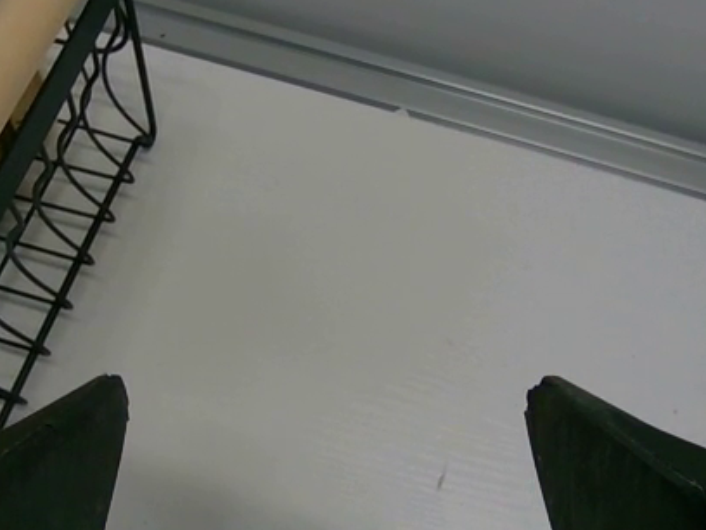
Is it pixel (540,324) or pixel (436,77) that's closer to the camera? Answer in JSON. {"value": "pixel (540,324)"}
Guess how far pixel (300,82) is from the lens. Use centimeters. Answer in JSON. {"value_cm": 45.7}
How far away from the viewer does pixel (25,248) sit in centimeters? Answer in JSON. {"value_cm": 37.4}
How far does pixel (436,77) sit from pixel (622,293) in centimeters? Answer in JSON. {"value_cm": 19.2}
